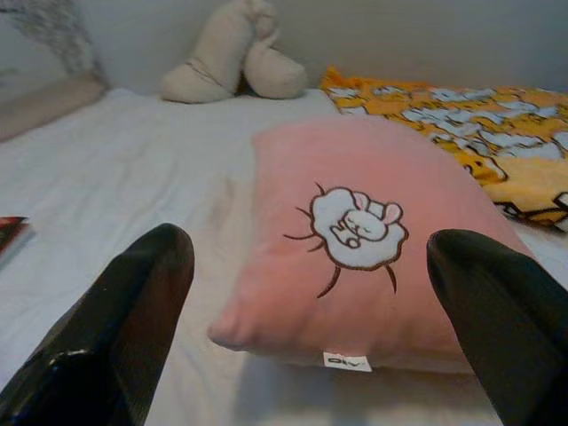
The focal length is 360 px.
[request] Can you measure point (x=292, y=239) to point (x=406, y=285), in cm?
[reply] 8.3 cm
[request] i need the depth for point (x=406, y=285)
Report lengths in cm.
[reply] 22.3 cm
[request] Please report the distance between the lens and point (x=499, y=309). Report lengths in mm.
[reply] 71 mm
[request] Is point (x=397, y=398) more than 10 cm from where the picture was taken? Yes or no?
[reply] yes
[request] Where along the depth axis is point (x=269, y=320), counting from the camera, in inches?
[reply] 8.9 in
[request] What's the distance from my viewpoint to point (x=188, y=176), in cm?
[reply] 61.5 cm
